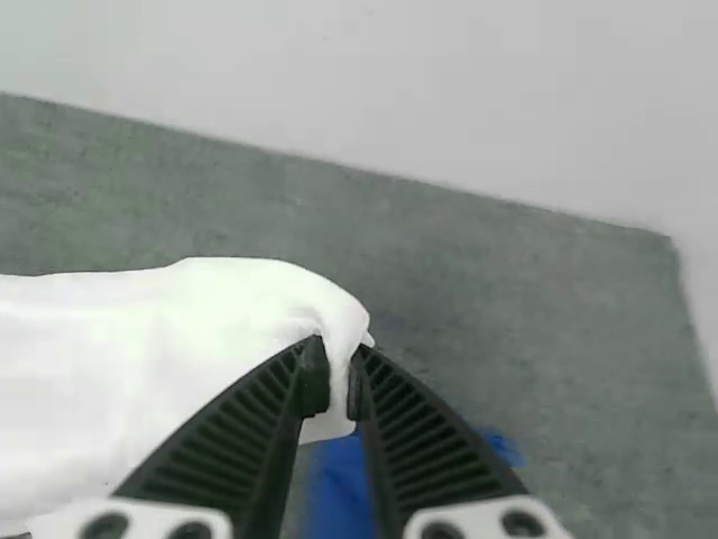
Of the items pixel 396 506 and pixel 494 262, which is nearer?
pixel 396 506

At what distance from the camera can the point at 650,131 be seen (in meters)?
0.454

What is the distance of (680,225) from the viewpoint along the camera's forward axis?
555 millimetres

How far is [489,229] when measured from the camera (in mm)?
488

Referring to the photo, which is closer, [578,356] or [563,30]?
[563,30]

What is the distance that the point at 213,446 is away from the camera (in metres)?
0.090

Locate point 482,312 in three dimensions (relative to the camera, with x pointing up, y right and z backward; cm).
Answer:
(-3.7, 9.9, -44.4)

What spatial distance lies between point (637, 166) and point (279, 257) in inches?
13.85

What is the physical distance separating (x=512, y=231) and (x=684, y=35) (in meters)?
0.206

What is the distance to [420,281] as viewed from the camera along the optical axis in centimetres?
43.9

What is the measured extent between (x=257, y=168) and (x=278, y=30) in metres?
0.112

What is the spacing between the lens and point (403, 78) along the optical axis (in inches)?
16.42

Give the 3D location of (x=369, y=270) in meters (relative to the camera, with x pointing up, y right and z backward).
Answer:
(0.000, -0.001, -0.429)

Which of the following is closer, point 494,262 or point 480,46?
point 480,46

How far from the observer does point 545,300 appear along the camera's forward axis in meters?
0.471

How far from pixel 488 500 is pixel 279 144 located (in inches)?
16.85

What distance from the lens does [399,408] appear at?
104 millimetres

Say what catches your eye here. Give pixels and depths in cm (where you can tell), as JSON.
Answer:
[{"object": "white shirt", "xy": [147, 359]}, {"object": "blue shirt", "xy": [338, 484], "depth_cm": 31.9}]
